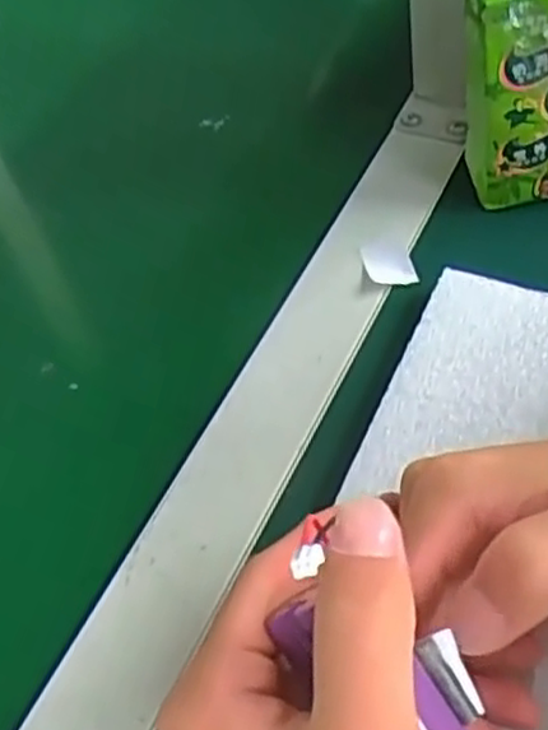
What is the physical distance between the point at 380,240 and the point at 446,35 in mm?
122

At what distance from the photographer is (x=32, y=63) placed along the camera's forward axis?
86.6 centimetres

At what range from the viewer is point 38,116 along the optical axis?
35.19 inches

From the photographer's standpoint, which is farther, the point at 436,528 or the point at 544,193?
the point at 544,193

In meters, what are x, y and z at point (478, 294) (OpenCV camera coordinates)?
(0.083, -0.028, 0.352)

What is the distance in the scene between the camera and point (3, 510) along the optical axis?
2.200 feet

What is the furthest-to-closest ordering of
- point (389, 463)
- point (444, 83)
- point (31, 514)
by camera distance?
point (31, 514), point (444, 83), point (389, 463)

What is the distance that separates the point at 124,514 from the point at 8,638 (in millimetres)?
122

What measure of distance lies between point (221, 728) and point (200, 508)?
0.137 metres

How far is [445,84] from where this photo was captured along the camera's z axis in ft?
1.478

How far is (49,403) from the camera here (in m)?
0.728

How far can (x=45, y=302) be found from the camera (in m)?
0.807

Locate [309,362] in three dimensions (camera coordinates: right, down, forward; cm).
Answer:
(1.5, -0.1, 36.3)

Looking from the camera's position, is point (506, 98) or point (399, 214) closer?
point (506, 98)

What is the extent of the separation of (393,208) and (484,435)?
0.136 m

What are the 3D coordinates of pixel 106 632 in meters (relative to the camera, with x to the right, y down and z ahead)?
(-0.056, 0.090, 0.307)

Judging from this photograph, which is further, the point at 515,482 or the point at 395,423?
the point at 395,423

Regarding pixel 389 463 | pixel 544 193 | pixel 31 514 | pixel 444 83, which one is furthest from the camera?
pixel 31 514

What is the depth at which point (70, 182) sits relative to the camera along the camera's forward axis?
90.1 centimetres

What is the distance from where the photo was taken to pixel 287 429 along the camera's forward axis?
34.9cm

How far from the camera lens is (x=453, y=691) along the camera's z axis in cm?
20.5

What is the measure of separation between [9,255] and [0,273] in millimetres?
26

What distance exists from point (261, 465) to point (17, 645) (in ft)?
1.298
